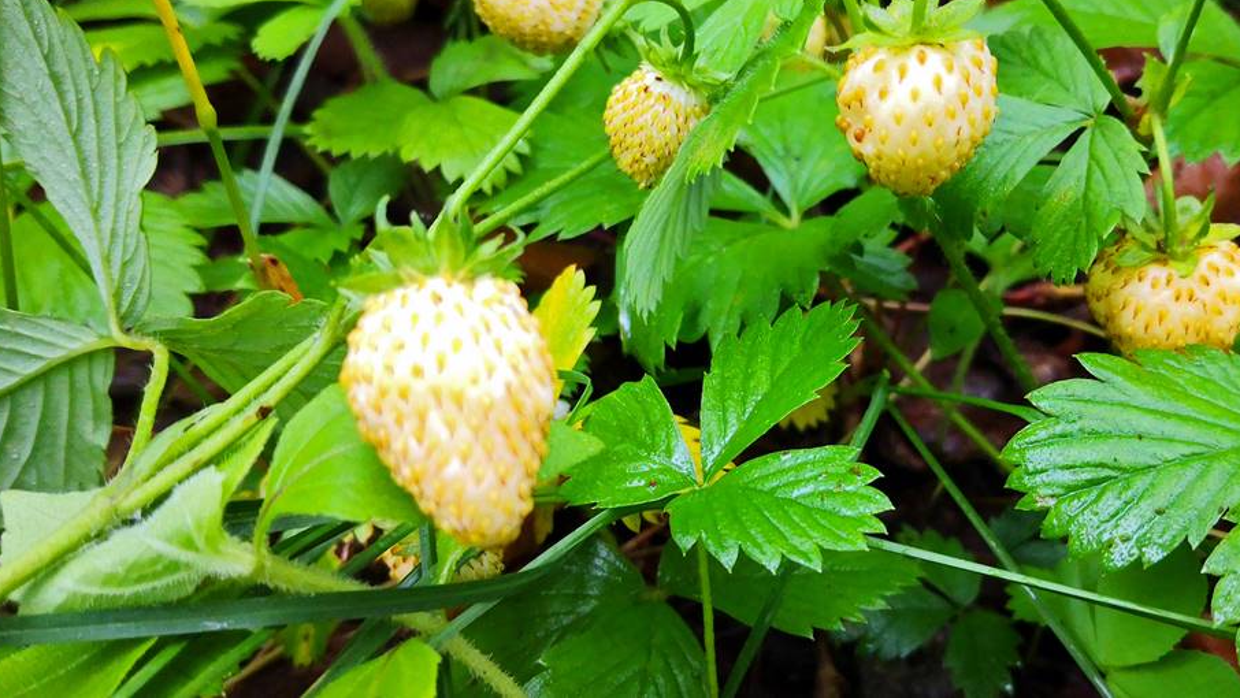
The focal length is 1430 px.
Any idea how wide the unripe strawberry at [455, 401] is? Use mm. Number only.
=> 13
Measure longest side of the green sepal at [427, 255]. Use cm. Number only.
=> 1.2
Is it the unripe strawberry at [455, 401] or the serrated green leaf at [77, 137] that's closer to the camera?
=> unripe strawberry
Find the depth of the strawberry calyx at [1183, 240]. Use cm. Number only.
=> 13.5
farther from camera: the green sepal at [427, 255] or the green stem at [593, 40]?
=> green stem
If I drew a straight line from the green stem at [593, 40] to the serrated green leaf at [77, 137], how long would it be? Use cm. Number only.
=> 4.3
